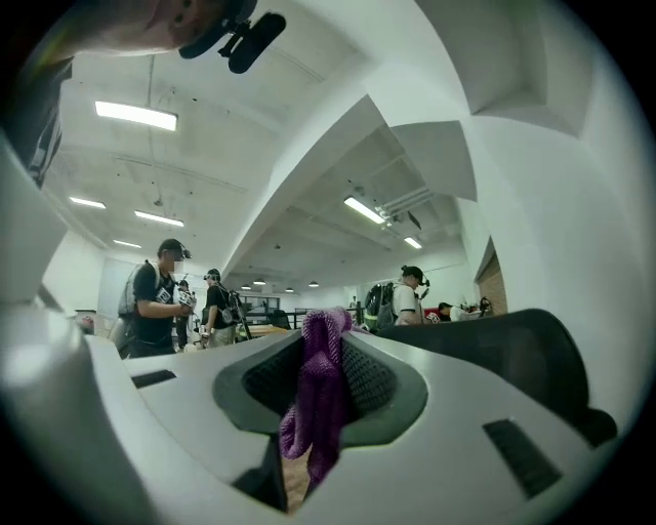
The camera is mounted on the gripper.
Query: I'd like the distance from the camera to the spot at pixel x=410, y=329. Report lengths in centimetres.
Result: It's 30.9 centimetres away.
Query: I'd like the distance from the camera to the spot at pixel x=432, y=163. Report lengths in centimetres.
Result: I'd say 44.1 centimetres.
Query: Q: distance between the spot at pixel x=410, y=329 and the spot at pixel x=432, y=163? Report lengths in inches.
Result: They're about 21.9 inches apart.
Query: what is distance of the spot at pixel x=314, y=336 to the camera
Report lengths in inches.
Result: The camera is 3.8 inches from the spot at pixel x=314, y=336.
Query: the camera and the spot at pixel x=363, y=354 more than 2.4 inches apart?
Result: yes
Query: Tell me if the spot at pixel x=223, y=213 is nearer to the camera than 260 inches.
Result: yes
